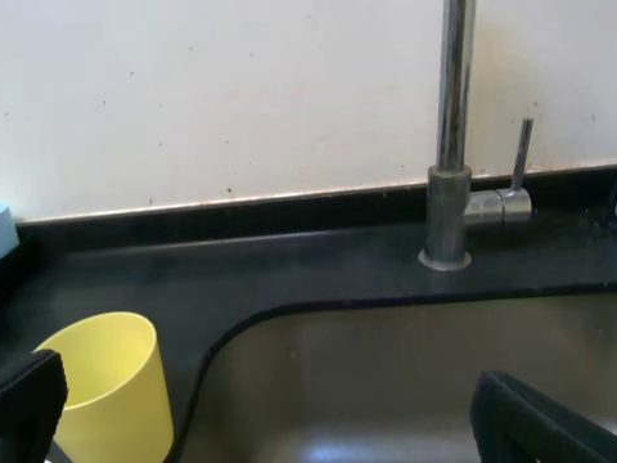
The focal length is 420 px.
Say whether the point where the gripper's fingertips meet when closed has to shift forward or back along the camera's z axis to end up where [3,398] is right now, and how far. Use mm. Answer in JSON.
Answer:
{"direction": "back", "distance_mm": 27}

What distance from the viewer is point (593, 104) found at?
1.558 ft

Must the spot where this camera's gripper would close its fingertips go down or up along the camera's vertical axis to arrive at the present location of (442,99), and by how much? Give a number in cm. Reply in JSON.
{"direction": "up", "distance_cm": 14.3}

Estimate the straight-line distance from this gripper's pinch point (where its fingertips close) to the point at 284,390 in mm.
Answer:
248

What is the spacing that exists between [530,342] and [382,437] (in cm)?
13.7

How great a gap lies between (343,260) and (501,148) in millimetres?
234

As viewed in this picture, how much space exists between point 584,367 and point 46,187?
1.948ft

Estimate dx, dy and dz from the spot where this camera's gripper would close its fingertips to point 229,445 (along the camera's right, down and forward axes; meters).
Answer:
(-0.046, 0.116, 0.183)

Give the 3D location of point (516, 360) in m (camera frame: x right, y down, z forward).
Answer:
(0.157, 0.098, 0.332)

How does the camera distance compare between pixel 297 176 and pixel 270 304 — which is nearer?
pixel 270 304

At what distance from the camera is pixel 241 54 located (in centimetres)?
44.9

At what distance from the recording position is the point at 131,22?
433 mm

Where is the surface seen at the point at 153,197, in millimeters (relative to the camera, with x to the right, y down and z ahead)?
(-198, -43, 519)

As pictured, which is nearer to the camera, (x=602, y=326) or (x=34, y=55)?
(x=602, y=326)

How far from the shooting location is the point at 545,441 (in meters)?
0.076

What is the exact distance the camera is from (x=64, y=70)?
0.452m

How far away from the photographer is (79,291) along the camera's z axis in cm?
41.3

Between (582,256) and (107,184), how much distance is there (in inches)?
20.46

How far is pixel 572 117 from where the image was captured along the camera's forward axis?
0.480 metres

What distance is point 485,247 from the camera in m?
0.423

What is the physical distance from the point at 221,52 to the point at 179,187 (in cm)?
16.8

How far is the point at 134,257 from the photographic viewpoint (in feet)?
1.510

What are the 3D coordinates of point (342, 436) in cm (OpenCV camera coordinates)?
(2.4, 15.0, 30.8)

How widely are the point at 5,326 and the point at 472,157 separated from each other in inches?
20.60

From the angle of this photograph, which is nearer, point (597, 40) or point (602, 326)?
point (602, 326)
